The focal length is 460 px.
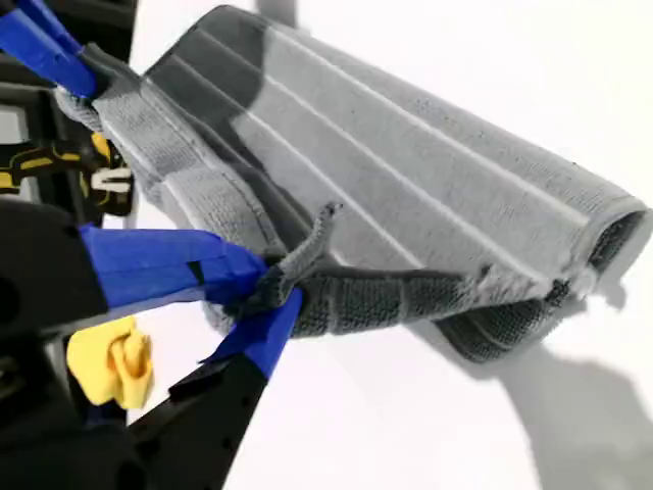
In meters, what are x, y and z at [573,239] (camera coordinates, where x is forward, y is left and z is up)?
(0.163, -0.086, 0.002)

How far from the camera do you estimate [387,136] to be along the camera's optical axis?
23.8 cm

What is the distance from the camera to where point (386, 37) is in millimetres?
254

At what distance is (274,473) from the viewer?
358 mm

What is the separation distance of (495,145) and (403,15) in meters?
0.095

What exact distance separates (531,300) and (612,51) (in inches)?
3.66

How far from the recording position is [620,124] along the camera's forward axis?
16.0 cm

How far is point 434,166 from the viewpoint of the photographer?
214 millimetres

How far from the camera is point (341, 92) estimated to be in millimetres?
270

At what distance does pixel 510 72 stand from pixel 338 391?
8.15 inches

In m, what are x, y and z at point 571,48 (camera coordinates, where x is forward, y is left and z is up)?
(0.172, -0.089, 0.073)

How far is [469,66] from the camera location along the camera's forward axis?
20.9 cm

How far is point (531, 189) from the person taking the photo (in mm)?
179

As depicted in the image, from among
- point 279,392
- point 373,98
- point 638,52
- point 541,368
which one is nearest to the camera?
point 638,52

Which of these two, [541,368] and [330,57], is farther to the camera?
[330,57]

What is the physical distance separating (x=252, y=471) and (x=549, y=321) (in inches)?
11.84

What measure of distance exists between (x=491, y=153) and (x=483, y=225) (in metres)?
0.031

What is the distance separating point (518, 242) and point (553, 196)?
21mm

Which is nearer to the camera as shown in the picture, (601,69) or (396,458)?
(601,69)

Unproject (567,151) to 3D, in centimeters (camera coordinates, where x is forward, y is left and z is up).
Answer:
(17.7, -9.0, 3.6)

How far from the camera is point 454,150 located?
0.682 ft

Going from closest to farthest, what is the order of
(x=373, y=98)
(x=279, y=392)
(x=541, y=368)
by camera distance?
1. (x=541, y=368)
2. (x=373, y=98)
3. (x=279, y=392)

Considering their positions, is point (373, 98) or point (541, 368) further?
point (373, 98)
